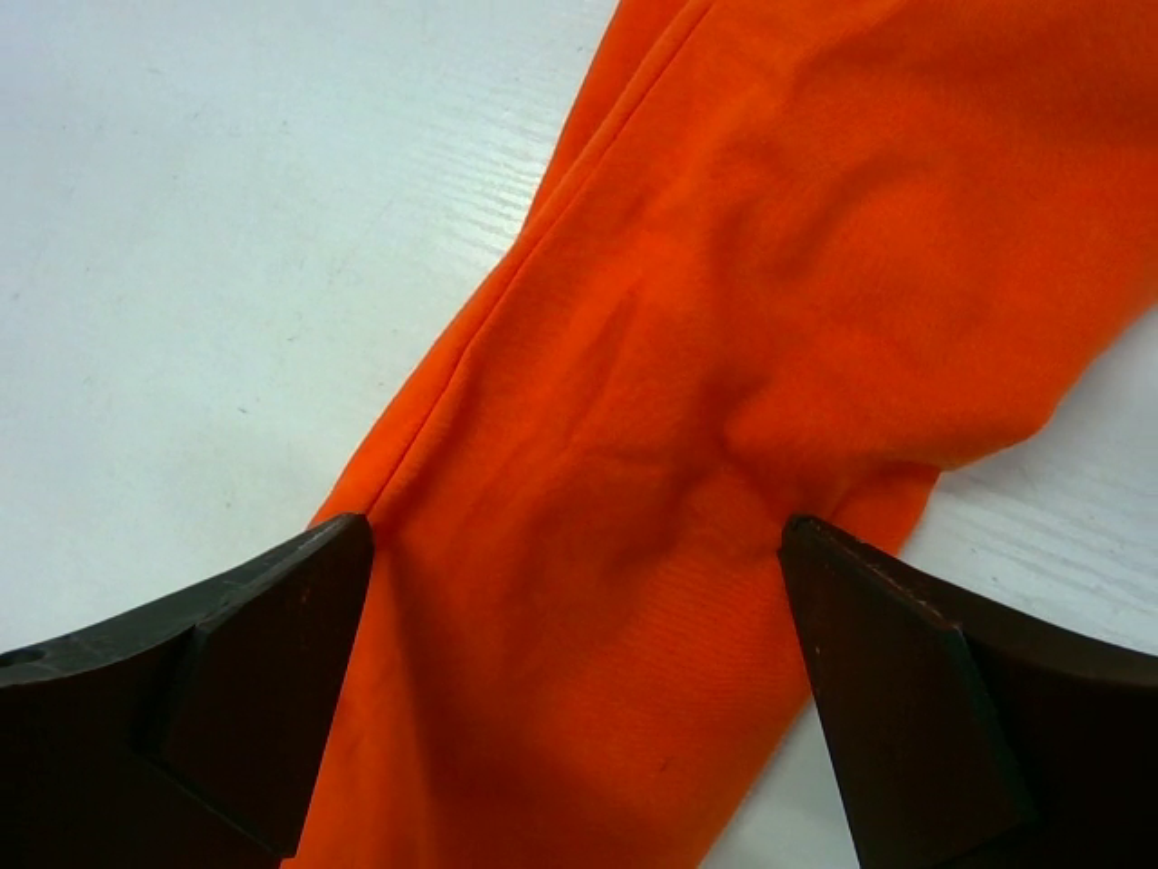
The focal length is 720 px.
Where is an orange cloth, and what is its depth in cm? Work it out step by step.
Location: (724, 362)
Endpoints: (478, 290), (901, 542)
Span in the image = sqrt((901 - 478)^2 + (542 - 290)^2) = 492 px
Physical span: about 10.3 cm
Depth = focal length * physical span / span in the image = 720 * 10.3 / 492 = 15.1 cm
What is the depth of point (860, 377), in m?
0.14
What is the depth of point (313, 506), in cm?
19.3
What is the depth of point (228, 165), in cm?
21.4
